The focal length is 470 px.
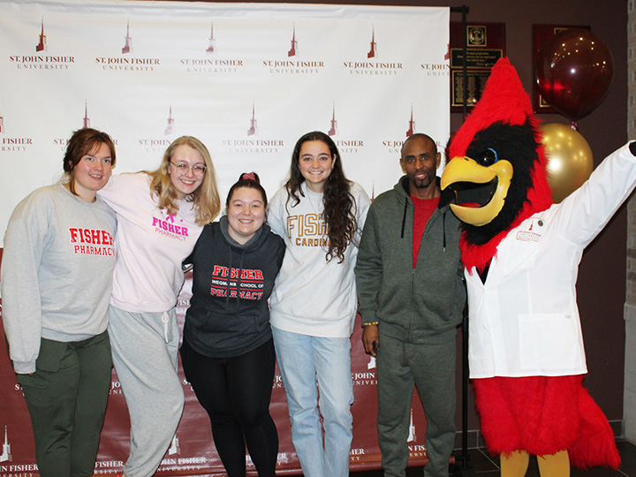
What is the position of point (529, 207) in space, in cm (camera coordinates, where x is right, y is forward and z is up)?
(81, 178, 12)

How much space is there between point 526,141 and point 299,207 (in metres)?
0.96

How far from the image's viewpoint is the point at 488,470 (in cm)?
252

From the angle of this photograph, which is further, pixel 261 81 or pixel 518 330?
pixel 261 81

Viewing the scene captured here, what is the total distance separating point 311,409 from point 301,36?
1873 millimetres

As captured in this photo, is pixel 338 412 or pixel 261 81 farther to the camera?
pixel 261 81

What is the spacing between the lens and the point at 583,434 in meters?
1.76

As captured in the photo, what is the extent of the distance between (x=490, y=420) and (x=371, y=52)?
1871mm

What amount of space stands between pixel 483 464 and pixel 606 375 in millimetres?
941

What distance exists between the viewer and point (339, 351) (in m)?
2.04

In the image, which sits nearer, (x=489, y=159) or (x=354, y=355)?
(x=489, y=159)

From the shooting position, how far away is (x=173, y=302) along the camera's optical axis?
204 centimetres

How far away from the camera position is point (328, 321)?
201 centimetres

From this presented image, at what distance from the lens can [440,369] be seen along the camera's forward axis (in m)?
2.01

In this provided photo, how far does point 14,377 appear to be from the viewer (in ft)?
8.05

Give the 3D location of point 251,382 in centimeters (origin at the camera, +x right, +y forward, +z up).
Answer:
(-28, 194, -60)

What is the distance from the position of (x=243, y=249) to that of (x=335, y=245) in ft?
1.29

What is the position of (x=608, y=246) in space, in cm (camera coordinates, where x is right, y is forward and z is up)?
(172, 276, -4)

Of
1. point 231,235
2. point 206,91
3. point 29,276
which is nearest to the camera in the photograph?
point 29,276

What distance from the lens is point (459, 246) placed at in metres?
1.95

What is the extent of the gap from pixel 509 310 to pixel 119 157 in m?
2.03

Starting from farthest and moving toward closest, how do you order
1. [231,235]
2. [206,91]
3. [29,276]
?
[206,91], [231,235], [29,276]

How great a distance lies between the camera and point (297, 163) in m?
2.14
